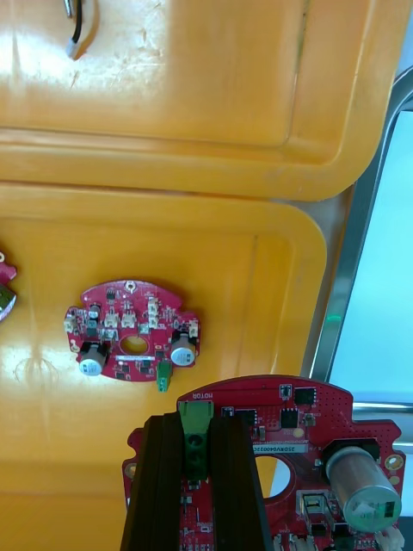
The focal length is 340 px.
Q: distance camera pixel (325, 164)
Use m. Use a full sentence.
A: The distance between the lens and pixel (325, 164) is 0.141 m.
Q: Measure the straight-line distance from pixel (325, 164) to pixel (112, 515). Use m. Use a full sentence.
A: The estimated distance from pixel (112, 515) to pixel (325, 164) is 0.329 m.
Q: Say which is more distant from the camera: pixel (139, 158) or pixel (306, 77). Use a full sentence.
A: Of pixel (139, 158) and pixel (306, 77), the one sitting further away is pixel (306, 77).
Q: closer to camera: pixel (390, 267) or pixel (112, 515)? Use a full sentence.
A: From the camera's viewpoint, the closer of pixel (390, 267) and pixel (112, 515) is pixel (390, 267).
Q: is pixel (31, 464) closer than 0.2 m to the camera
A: No.
